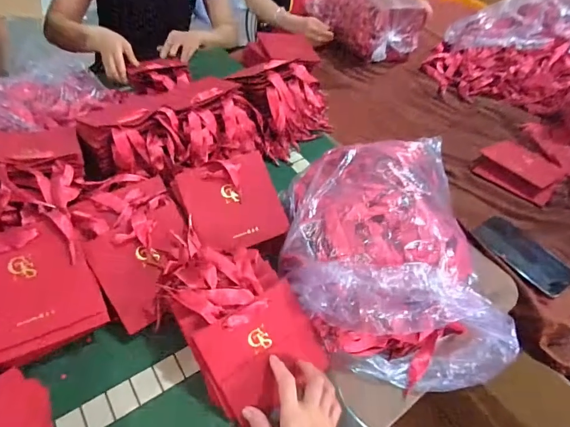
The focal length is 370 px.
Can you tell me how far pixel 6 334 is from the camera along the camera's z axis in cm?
42.4

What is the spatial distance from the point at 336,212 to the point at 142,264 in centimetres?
28.3

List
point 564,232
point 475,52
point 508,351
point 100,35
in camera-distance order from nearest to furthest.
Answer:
1. point 508,351
2. point 564,232
3. point 100,35
4. point 475,52

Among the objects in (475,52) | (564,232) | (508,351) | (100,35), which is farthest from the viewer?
(475,52)

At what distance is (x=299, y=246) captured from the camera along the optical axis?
0.514 meters

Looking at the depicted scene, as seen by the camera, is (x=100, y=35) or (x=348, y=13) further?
(x=348, y=13)

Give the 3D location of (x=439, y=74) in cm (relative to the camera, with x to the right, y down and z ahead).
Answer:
(41.7, -37.1, 103.2)

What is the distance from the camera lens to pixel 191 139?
0.635 meters

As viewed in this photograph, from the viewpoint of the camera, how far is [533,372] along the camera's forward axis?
0.761 metres

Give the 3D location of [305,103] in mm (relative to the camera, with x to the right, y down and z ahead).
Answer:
(41, -223, 776)

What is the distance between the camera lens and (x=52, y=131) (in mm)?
662

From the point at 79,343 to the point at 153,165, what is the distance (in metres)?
0.302

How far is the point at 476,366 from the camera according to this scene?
18.33 inches

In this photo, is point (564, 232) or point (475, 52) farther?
point (475, 52)

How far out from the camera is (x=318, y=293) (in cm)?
46.0

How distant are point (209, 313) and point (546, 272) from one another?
0.541 meters

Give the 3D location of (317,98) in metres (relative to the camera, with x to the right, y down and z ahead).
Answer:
(0.069, -0.244, 0.807)

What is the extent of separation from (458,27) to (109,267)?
120.9 cm

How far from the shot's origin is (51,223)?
0.462 metres

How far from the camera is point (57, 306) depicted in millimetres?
448

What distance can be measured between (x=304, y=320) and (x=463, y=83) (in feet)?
2.737

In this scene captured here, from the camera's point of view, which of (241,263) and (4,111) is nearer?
(241,263)

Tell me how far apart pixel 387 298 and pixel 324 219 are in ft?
0.452
